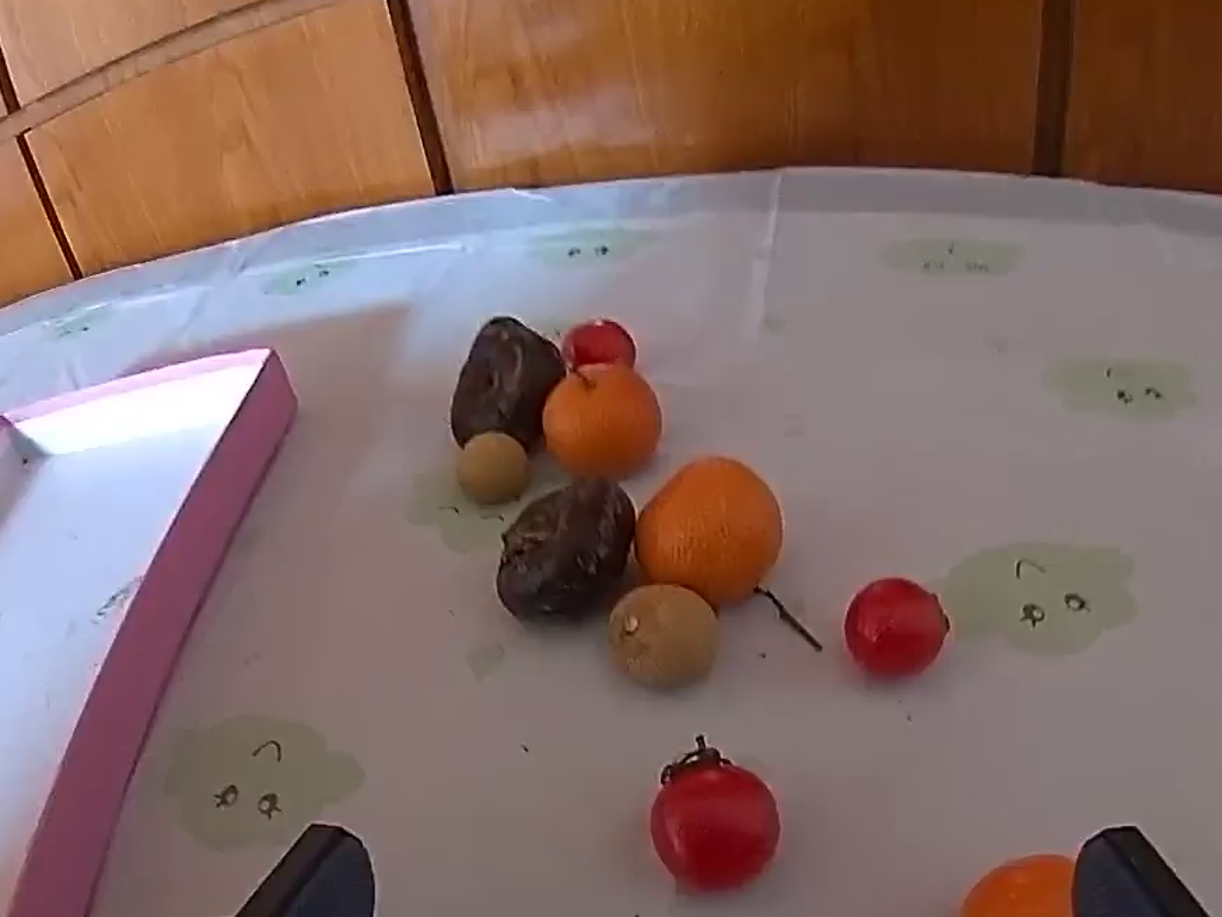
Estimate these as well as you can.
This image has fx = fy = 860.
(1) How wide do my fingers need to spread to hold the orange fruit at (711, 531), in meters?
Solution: 0.039
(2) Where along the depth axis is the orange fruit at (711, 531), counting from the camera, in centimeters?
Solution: 23.1
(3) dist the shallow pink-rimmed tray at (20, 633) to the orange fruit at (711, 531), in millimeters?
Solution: 275
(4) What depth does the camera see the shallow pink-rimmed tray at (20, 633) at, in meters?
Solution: 0.254
